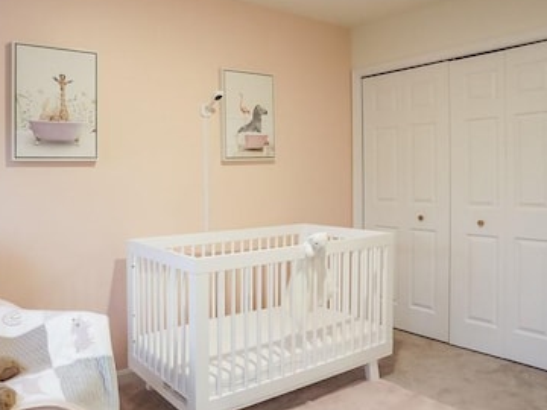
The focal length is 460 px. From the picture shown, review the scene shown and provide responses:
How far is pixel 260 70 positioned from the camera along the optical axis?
10.1 ft

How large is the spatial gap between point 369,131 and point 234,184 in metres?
1.27

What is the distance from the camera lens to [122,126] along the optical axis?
246 centimetres

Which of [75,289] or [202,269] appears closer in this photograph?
[202,269]

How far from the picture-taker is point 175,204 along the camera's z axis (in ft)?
8.87

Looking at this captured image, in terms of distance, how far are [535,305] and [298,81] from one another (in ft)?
6.68

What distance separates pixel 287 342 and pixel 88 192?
4.18 feet

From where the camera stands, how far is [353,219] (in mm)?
3768

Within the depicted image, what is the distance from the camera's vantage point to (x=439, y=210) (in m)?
3.29

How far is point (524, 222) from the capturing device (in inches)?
115

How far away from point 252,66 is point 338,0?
70 cm

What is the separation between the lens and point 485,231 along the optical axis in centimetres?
309

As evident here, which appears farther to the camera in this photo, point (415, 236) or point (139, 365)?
point (415, 236)

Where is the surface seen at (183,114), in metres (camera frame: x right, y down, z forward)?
(-0.55, -0.55, 2.70)

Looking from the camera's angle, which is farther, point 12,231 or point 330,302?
point 330,302

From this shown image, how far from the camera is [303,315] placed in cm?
227

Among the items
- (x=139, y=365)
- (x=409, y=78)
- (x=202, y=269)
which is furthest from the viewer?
(x=409, y=78)

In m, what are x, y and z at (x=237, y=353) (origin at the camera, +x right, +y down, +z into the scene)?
(-0.17, 0.66, 2.09)

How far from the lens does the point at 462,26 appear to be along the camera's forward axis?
3.05 metres

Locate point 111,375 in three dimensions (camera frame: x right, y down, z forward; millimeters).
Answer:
(-572, 599, 1592)

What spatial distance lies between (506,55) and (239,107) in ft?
5.40

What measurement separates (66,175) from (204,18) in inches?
50.9

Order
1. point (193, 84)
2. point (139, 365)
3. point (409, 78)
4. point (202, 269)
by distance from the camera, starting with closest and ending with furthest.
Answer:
point (202, 269) → point (139, 365) → point (193, 84) → point (409, 78)
